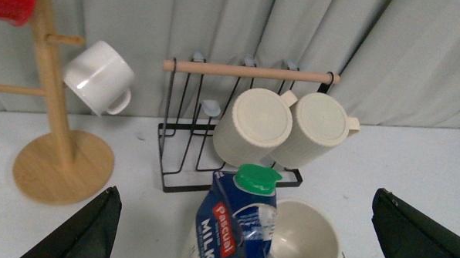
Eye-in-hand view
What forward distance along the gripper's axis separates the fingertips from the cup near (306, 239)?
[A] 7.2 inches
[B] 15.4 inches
[A] 7.2 inches
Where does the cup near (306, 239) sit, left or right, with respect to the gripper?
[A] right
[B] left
[A] right
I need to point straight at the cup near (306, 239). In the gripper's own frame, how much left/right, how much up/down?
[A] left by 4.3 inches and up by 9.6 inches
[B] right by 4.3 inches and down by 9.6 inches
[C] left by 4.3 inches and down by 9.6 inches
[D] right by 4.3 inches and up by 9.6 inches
[B] right by 4.3 inches and down by 9.6 inches
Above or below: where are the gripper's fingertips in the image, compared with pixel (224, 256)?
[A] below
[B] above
[B] above
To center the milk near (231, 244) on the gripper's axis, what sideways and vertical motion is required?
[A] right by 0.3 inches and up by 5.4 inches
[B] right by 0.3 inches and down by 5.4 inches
[B] right by 0.3 inches and down by 5.4 inches
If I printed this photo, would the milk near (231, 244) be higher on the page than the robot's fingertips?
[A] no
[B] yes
[A] no
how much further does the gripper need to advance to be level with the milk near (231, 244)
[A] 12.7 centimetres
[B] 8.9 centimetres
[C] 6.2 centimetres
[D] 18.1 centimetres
[B] 8.9 centimetres
